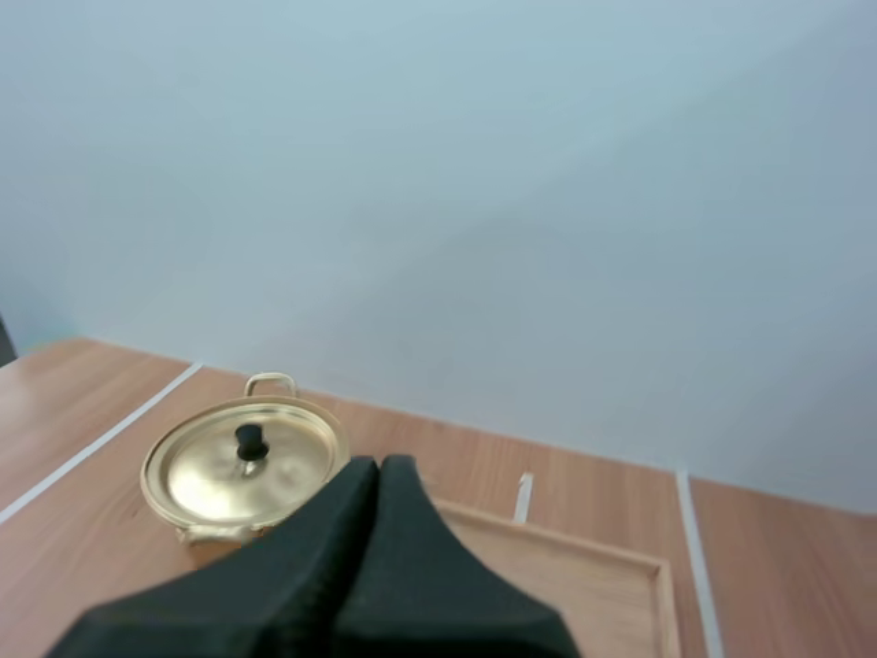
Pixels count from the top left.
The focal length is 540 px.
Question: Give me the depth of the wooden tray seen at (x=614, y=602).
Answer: 17.0 inches.

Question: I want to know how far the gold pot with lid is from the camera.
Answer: 17.3 inches.

